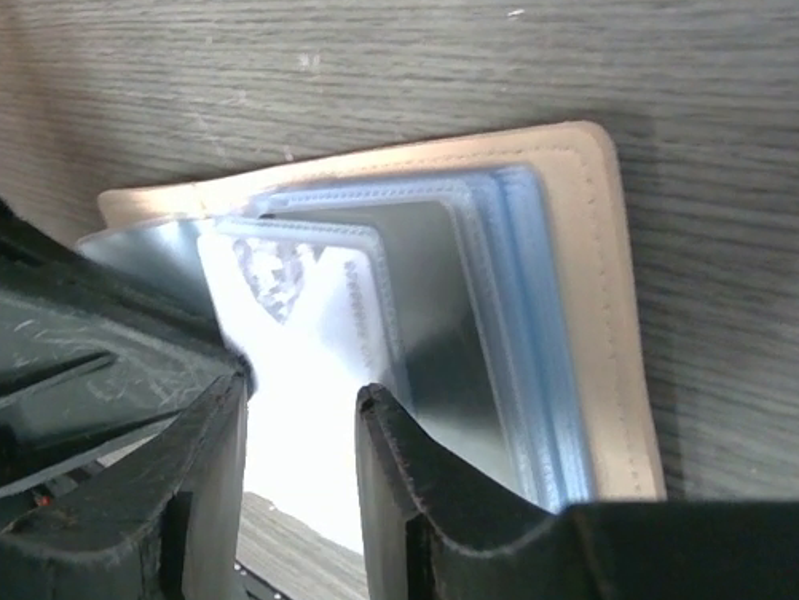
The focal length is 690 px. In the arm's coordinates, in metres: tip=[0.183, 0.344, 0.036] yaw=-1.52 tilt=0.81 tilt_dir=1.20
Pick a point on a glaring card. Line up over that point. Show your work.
Glaring card: pixel (299, 318)
Where the gripper would land: (330, 372)
Gap right in the image ≈ -0.008 m
Gap up in the image ≈ 0.011 m
Image right, in the arm's axes = (cos(yaw), sin(yaw)) = (cos(-1.52), sin(-1.52)) = (0.051, -0.999)
Image up, in the arm's axes = (-sin(yaw), cos(yaw)) = (0.999, 0.051)
Move = gap right * image right + gap up * image up = -0.008 * (0.051, -0.999) + 0.011 * (0.999, 0.051) = (0.011, 0.009) m
New position = tip + move = (0.183, 0.344) + (0.011, 0.009) = (0.194, 0.353) m
Length of the move = sqrt(0.011^2 + 0.009^2) = 0.014 m
Lined up before the move (within 0.02 m)? 0.014 < 0.02, so yes
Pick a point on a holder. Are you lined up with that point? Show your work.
Holder: pixel (602, 318)
Where the gripper would land: (330, 372)
Gap right in the image ≈ 0.052 m
Gap up in the image ≈ 0.034 m
Image right, in the arm's axes = (cos(yaw), sin(yaw)) = (cos(-1.52), sin(-1.52)) = (0.051, -0.999)
Image up, in the arm's axes = (-sin(yaw), cos(yaw)) = (0.999, 0.051)
Move = gap right * image right + gap up * image up = 0.052 * (0.051, -0.999) + 0.034 * (0.999, 0.051) = (0.037, -0.050) m
New position = tip + move = (0.183, 0.344) + (0.037, -0.050) = (0.220, 0.294) m
Length of the move = sqrt(0.037^2 + (-0.050)^2) = 0.062 m
Lined up (within 0.02 m)? 0.062 >= 0.02, so no
